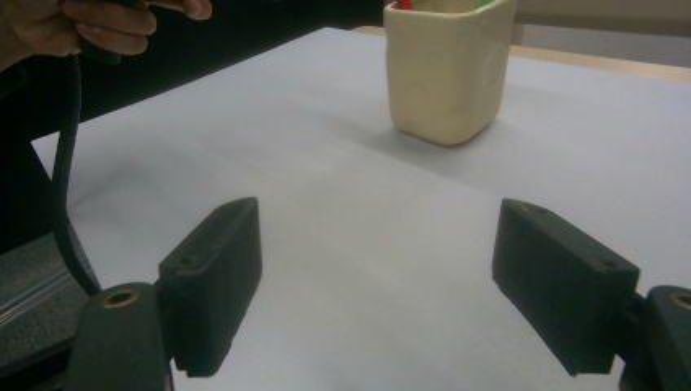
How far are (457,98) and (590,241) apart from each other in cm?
22.5

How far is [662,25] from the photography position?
4.242 feet

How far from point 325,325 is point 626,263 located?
0.158 metres

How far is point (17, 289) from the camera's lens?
3.608 ft

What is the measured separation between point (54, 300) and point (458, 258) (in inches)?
50.02

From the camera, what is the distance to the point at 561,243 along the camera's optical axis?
75 millimetres

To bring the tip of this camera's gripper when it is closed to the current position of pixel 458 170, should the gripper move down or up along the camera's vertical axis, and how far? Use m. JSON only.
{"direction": "up", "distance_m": 0.027}

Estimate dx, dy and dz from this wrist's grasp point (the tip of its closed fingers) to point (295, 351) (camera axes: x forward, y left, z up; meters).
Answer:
(0.077, 0.035, -0.077)

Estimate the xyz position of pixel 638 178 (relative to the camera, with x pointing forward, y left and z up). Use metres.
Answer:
(0.256, -0.213, 0.012)

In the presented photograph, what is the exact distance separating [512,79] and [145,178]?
0.408 meters

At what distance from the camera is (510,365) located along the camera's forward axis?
169 mm

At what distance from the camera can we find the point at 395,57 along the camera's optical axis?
0.296 metres

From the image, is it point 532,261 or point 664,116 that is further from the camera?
point 664,116

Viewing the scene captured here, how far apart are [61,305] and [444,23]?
1.263m

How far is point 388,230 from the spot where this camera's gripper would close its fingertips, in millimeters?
138

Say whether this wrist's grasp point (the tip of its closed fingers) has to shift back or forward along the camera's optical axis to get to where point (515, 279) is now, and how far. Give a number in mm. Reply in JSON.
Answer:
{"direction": "back", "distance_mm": 22}

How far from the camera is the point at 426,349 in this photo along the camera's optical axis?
0.181m

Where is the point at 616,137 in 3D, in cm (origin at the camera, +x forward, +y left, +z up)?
(29.7, -23.0, 4.9)

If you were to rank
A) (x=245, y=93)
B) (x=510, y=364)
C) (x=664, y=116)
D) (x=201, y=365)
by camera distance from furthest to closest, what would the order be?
(x=245, y=93), (x=664, y=116), (x=510, y=364), (x=201, y=365)

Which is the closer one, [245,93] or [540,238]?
[540,238]

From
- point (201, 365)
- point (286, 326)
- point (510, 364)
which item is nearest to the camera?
point (201, 365)

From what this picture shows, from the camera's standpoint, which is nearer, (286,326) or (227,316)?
(227,316)

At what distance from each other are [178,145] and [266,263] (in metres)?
0.215

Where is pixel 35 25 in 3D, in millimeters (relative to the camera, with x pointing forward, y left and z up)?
(236, 207, 114)

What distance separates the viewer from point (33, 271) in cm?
115.0

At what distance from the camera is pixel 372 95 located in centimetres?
41.8

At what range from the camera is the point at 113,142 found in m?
0.404
